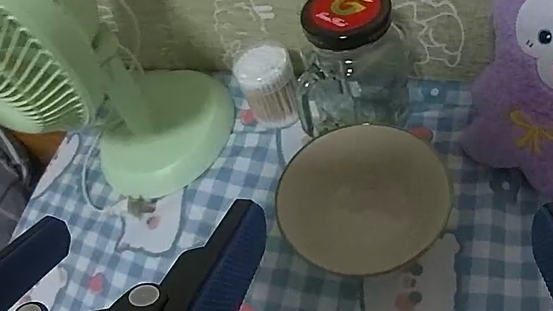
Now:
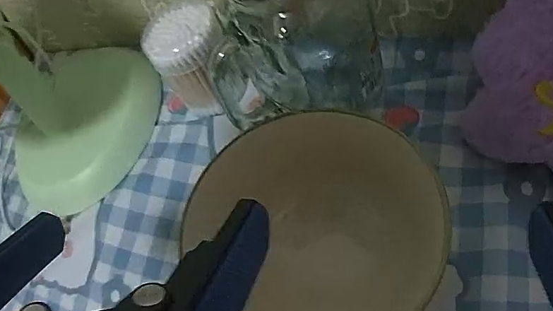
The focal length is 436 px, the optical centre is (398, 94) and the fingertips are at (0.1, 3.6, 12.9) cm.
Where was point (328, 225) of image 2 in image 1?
[371, 201]
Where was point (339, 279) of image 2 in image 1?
[378, 234]
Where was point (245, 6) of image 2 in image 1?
[325, 54]
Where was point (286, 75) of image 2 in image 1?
[345, 101]
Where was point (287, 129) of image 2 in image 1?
[344, 138]
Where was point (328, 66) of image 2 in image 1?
[375, 97]
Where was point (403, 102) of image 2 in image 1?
[422, 124]
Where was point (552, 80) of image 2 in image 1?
[520, 109]
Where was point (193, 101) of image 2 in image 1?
[266, 116]
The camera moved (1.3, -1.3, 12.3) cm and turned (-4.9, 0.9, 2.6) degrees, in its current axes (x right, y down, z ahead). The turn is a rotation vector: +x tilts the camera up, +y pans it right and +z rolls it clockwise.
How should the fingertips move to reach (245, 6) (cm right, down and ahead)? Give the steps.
In image 1: (325, 54)
Lens distortion: too large to triangulate
Estimated depth ~ 19.9 cm
Right of the camera ~ -7.4 cm
Down from the camera ~ -4.2 cm
Offset = (right, down, depth) - fingertips = (-7.4, -4.2, 19.9) - (0.1, 3.6, 12.9) = (-7.5, -7.8, 7.0) cm
Between the fingers? no
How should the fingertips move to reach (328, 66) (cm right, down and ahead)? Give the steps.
In image 1: (375, 97)
Lens distortion: small
Corrected for the turn = (375, 97) rotated by (4.9, -0.9, -2.6) degrees = (367, 61)
Shift in x = 367 - 328 = 39 px
Pixels from centre = 367 - 398 = -31 px
Depth = (focal length * move right - pixels from centre * move ahead) / shift = (436 * 1.3 - (-31) * 12.3) / 39 = (566.8 - (-381.3)) / 39 = 948.1 / 39 = 24.3 cm
Right of the camera = (x - centre x) * depth / focal length = (328 - 398) * 24.3 / 436 = -3.9 cm
Down from the camera = (y - centre y) * depth / focal length = (66 - 94) * 24.3 / 436 = -1.6 cm
Offset = (right, down, depth) - fingertips = (-3.9, -1.6, 24.3) - (0.1, 3.6, 12.9) = (-4.0, -5.2, 11.4) cm
Between the fingers? no
